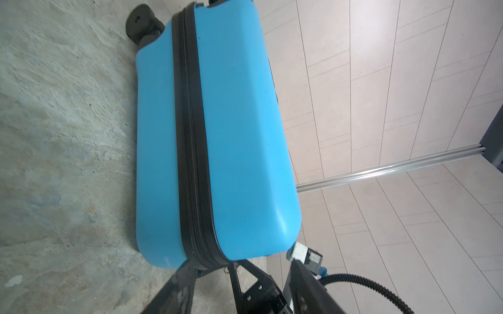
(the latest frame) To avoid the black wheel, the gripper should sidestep right.
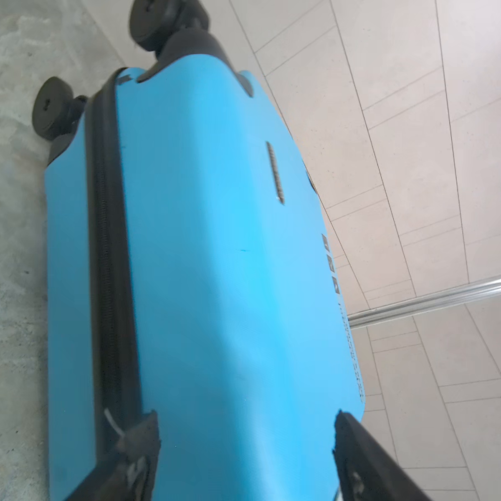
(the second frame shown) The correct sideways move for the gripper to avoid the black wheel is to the right.
